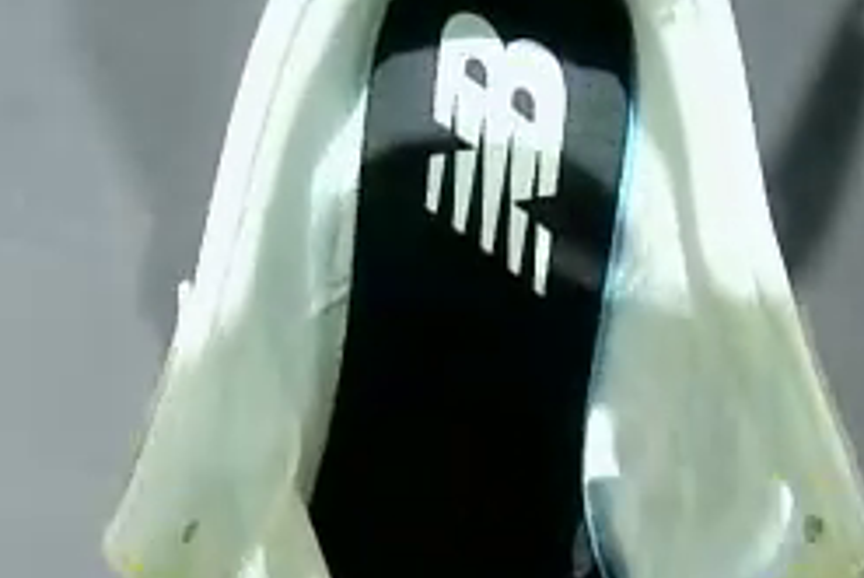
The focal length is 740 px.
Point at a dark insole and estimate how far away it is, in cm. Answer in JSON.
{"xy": [473, 306], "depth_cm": 15.9}
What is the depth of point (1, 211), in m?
0.189
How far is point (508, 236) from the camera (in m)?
0.157
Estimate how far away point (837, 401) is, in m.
0.214
